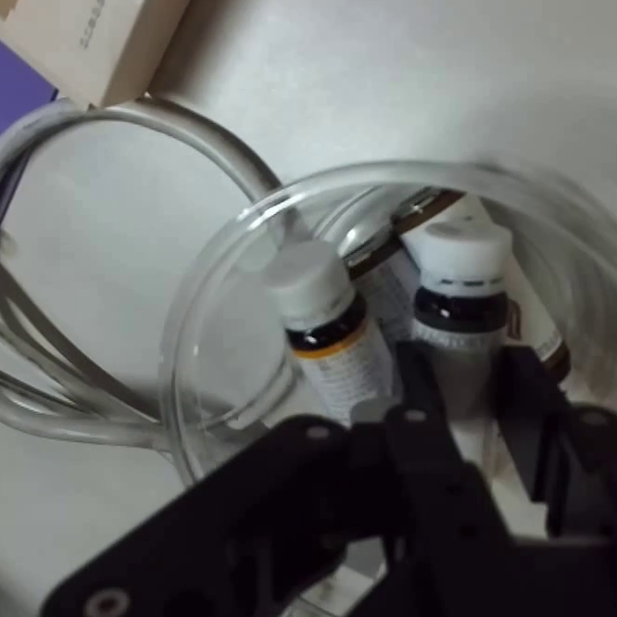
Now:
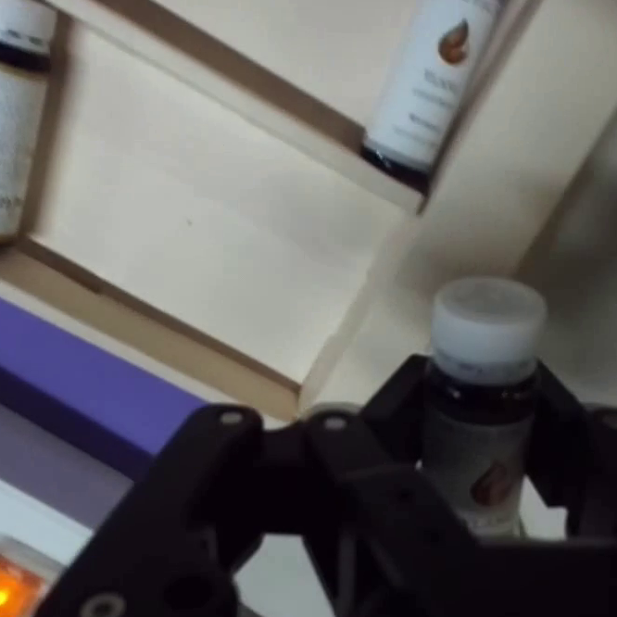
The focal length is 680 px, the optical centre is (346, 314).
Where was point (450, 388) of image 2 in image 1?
moved
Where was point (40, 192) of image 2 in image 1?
out of view
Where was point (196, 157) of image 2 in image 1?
out of view
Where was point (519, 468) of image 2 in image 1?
moved
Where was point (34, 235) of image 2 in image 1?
out of view
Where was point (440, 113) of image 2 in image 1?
out of view
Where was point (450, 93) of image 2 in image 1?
out of view
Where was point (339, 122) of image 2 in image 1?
out of view
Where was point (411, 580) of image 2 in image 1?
on the gripper
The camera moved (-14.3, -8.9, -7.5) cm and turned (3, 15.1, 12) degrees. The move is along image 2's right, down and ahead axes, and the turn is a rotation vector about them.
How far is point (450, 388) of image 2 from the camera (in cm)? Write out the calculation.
Same point in image 1: it moved, so can't triangulate
Depth by eye ≈ 14.5 cm
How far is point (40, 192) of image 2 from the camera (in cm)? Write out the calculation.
Same point in image 1: out of view, so can't triangulate
Depth by eye ≈ 23.8 cm
